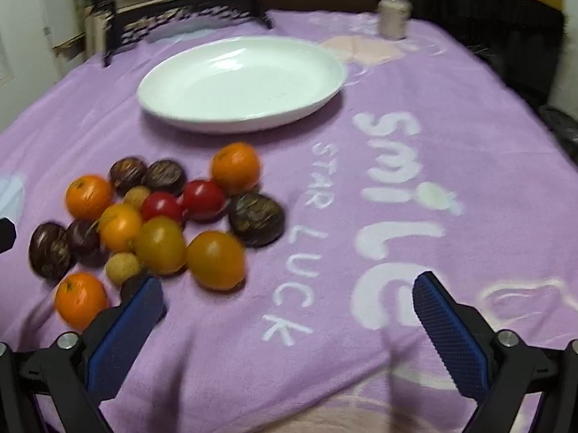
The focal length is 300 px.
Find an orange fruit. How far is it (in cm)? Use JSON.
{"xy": [238, 163], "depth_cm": 21.5}
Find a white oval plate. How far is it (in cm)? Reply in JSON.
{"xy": [254, 83], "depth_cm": 36.9}
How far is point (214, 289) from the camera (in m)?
0.18
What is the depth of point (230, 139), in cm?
29.2
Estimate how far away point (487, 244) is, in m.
0.19
